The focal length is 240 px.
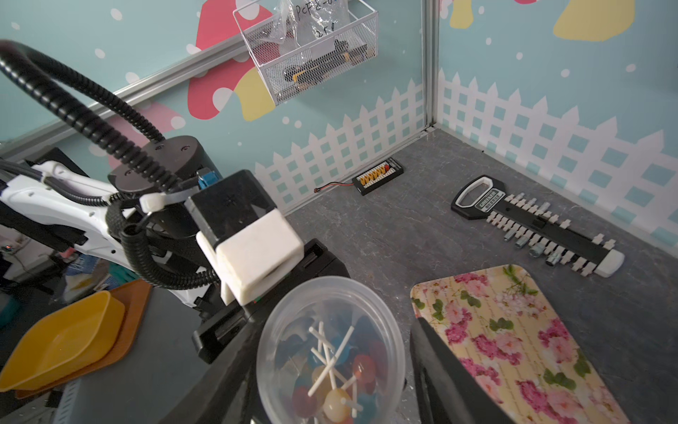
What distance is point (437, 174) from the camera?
678 mm

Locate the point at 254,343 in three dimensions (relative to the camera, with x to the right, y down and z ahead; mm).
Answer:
(-29, 47, 87)

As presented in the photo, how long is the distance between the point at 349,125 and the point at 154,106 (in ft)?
1.690

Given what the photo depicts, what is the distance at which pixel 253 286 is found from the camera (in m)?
0.095

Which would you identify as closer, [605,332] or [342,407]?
[342,407]

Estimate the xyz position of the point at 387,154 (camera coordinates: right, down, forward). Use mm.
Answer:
(194, -171, 847)

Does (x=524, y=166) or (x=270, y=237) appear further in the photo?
(x=524, y=166)

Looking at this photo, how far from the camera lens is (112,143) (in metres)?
0.107

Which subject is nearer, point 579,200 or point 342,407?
point 342,407

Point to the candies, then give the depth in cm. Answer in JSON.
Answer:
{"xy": [333, 377], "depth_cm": 9.4}

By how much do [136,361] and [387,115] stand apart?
0.940m

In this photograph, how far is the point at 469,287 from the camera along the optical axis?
460mm

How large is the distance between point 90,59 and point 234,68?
10.21 inches

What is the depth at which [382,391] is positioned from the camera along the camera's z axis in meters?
0.092

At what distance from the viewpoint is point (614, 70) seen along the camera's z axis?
40.4 cm

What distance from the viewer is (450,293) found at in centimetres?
46.4

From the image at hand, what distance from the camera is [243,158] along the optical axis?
682 millimetres

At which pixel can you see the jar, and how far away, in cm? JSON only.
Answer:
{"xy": [329, 348], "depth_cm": 9.8}

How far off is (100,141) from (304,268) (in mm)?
124
